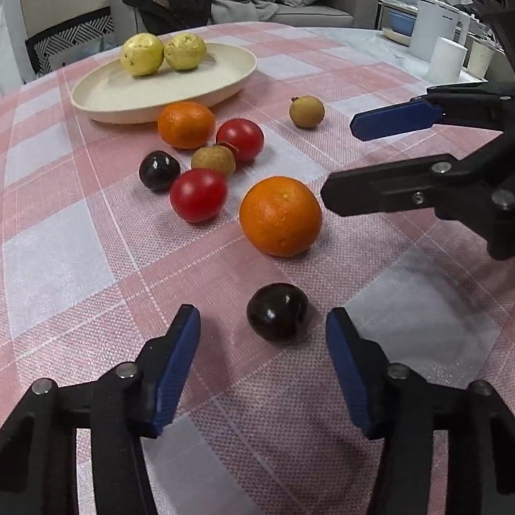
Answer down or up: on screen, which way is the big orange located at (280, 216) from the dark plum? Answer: up
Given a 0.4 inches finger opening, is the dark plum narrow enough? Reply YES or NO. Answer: NO
